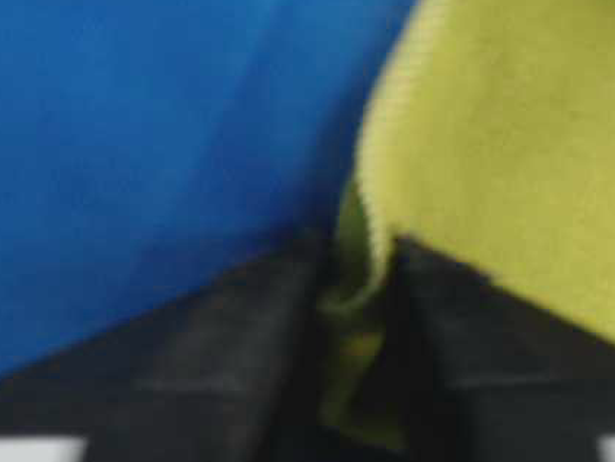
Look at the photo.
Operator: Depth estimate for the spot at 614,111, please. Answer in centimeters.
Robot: The depth is 17.0cm.
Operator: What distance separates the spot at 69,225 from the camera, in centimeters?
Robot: The depth is 15.2cm.
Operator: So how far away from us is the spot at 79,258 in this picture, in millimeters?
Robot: Roughly 150mm from the viewpoint.
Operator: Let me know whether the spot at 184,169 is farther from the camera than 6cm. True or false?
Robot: True
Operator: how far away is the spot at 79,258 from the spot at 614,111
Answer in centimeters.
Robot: Around 9.9cm, point to point.
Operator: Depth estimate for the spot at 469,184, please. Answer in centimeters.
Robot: About 16.7cm.
